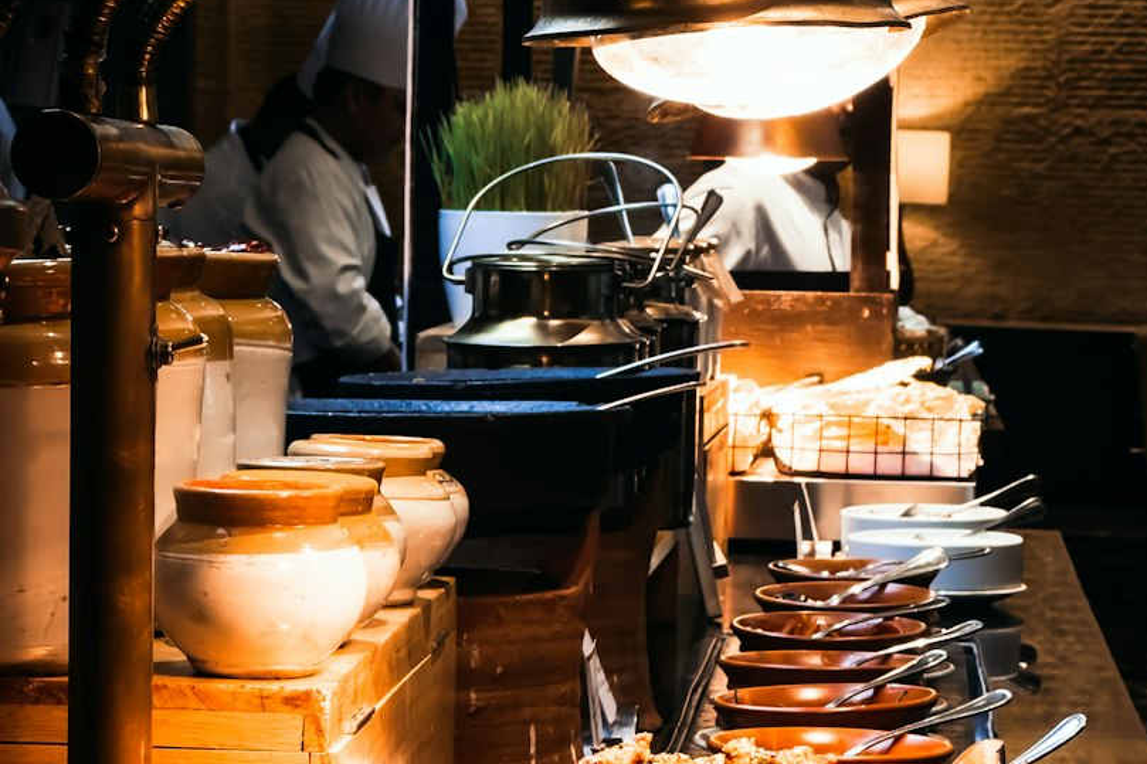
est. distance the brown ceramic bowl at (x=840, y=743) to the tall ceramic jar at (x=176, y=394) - 1.7 ft
